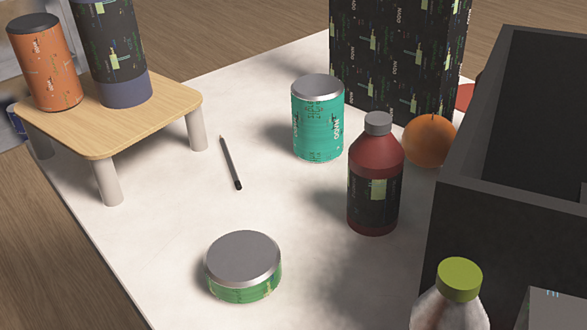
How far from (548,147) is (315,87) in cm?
29.9

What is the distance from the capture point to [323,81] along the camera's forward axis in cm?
71.5

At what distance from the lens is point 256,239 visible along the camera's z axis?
582mm

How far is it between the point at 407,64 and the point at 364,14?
0.318 ft

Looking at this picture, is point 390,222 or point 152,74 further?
point 152,74

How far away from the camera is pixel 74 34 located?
6.648ft

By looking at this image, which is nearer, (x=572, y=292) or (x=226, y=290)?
(x=572, y=292)

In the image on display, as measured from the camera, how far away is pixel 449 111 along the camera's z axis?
784 millimetres

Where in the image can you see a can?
(318, 117)

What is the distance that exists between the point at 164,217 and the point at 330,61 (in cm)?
37.8

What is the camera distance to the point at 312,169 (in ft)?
2.42

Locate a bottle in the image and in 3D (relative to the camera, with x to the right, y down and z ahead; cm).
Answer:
(375, 177), at (9.0, 1.4, 57.2)

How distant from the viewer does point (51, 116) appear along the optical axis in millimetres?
716

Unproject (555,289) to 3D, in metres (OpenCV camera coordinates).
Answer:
(0.186, 0.089, 0.369)

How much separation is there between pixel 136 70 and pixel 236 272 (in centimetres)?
32.9

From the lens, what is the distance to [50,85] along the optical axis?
69.5 centimetres

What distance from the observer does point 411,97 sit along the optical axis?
773 millimetres

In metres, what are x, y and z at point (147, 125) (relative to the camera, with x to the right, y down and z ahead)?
(-0.193, -0.052, 0.687)

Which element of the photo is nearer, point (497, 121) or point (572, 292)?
point (572, 292)
